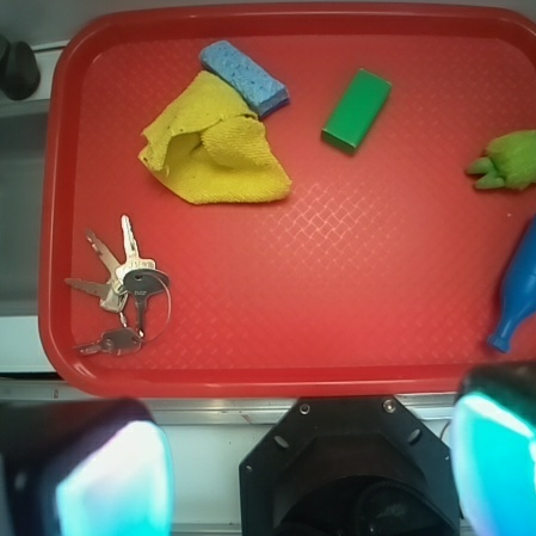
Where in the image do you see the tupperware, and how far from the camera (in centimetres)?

Not in the image.

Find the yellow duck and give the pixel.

No yellow duck visible.

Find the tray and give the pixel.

[346, 281]

